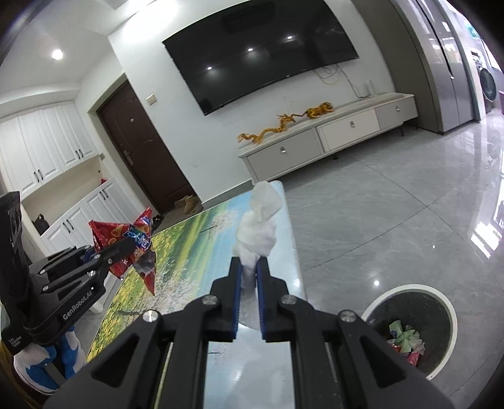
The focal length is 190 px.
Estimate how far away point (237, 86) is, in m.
1.327
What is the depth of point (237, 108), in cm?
147.2
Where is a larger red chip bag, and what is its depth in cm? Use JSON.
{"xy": [105, 233], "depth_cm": 15.1}
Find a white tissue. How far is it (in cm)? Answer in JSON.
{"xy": [256, 232], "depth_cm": 12.1}
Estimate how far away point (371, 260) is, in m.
0.665
